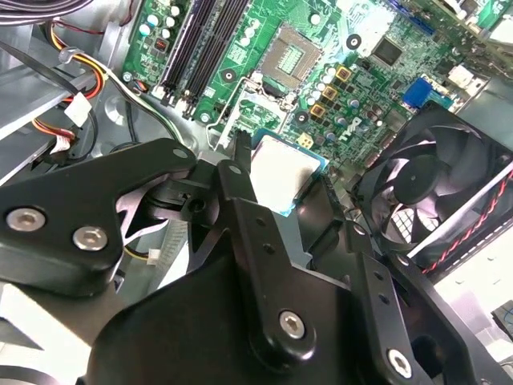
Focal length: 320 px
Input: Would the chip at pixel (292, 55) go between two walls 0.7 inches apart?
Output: No.
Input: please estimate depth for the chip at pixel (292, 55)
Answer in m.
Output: 0.260 metres.
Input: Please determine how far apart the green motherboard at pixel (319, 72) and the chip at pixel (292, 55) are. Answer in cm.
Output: 2.7 centimetres.
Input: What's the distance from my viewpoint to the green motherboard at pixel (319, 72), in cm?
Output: 26.8 centimetres.
